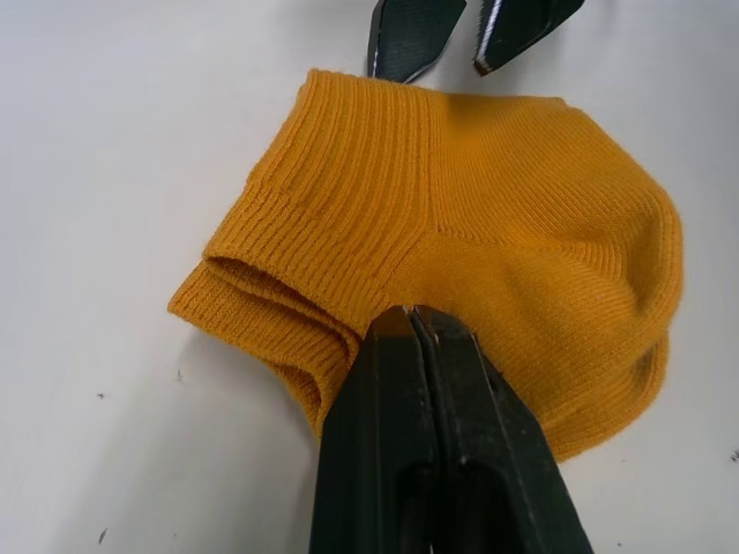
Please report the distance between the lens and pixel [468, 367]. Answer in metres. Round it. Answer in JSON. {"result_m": 0.07}
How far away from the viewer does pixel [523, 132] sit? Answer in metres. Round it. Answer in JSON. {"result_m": 0.12}
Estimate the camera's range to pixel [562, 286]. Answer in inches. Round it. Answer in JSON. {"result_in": 3}
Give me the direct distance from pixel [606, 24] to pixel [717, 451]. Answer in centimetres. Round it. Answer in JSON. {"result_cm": 16}
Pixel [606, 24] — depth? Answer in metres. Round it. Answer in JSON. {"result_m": 0.18}
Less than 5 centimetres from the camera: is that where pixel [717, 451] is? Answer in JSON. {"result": false}
